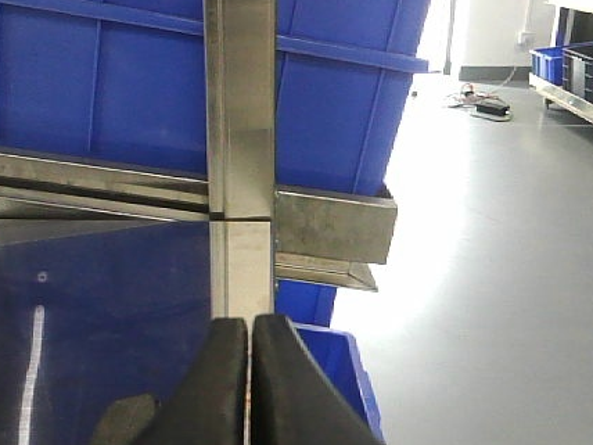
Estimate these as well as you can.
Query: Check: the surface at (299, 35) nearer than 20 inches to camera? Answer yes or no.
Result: No
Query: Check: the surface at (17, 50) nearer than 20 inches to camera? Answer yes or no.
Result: No
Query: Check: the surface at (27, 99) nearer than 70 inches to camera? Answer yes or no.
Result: Yes
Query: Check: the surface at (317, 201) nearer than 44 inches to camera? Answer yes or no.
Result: Yes
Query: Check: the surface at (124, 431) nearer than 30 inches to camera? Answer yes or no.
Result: Yes
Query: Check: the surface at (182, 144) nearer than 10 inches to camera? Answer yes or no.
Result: No
